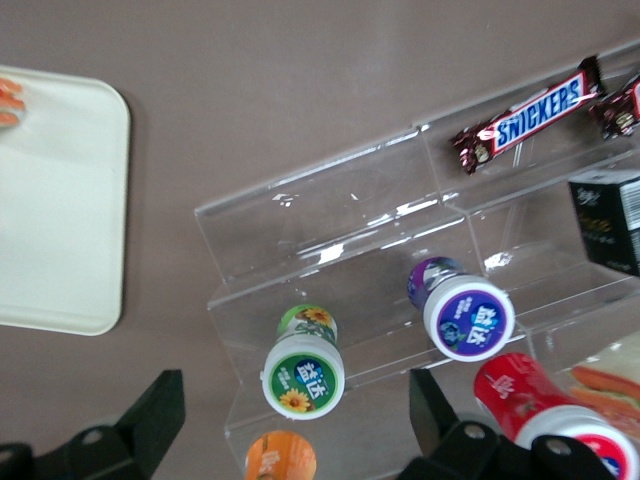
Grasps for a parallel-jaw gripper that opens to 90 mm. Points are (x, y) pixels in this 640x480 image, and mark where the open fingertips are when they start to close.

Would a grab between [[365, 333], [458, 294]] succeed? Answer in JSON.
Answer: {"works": false, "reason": "finger_hits_object"}

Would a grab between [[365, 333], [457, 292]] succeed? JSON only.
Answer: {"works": false, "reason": "finger_hits_object"}

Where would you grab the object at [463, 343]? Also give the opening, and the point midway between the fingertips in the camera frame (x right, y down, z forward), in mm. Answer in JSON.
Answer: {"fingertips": [[417, 343], [498, 270]], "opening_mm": 77, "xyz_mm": [94, 47, 273]}

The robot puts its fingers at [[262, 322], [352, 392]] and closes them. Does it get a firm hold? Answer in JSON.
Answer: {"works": true}

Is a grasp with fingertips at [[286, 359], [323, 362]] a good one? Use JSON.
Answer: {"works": false, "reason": "too_narrow"}

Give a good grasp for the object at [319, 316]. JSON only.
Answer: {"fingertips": [[251, 355], [357, 367]]}

